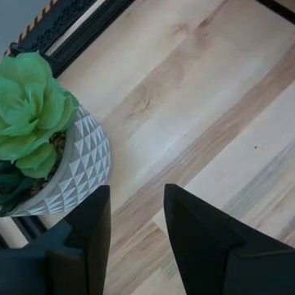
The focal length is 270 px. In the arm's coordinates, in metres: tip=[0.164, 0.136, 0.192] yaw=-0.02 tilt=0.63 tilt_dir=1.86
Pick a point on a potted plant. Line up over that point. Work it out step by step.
Potted plant: pixel (12, 123)
Spot straight below the gripper: (161, 209)
Offset right in the image ≈ -0.098 m
Offset up in the image ≈ 0.059 m
Image right, in the arm's axes = (cos(yaw), sin(yaw)) = (cos(-0.02), sin(-0.02)) = (1.000, -0.020)
Image up, in the arm's axes = (-sin(yaw), cos(yaw)) = (0.020, 1.000)
Move = offset right × image right + offset up × image up = -0.098 × (1.000, -0.020) + 0.059 × (0.020, 1.000) = (-0.097, 0.061) m
Target = tip + move = (0.164, 0.136) + (-0.097, 0.061) = (0.067, 0.197) m
Distance to move = √((-0.097)² + 0.061²) = 0.115 m
Lined up before the move (within 0.02 m)? 0.115 ≥ 0.02, so no
